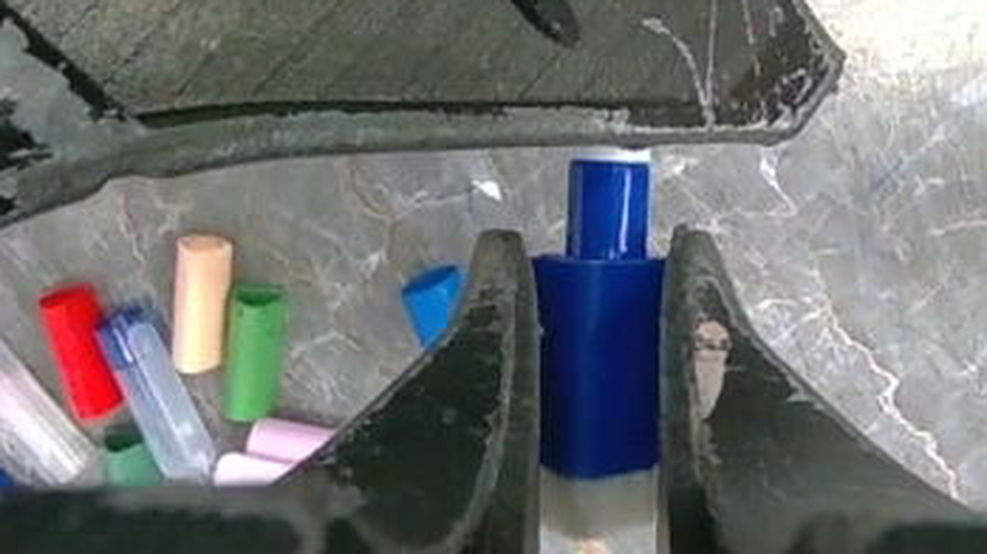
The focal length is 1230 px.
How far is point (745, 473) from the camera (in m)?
0.079
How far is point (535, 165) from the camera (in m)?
0.284
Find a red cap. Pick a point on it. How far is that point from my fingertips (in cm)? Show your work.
Where the fingertips would meet: pixel (608, 258), depth ≈ 14.9 cm
Red cap: pixel (69, 306), depth ≈ 28.4 cm
Forward = object depth − fingertip depth = 28.4 − 14.9 = 13.5 cm
Right of the fingertips ≈ -12.8 cm
Down from the fingertips ≈ 2.8 cm
Distance = √(forward² + right² + down²) = √(13.5² + (-12.8)² + 2.8²) = 18.8 cm
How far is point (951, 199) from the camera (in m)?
0.287
